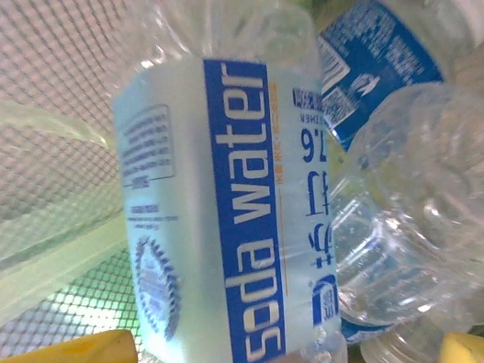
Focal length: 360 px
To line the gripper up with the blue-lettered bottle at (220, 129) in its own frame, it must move 53 millimetres up.
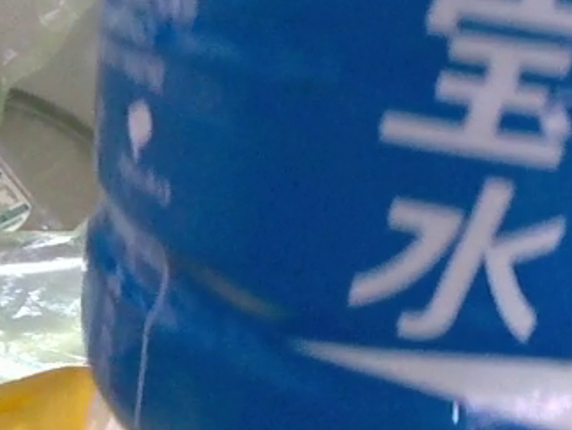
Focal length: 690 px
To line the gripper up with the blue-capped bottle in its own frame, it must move 28 millimetres up.
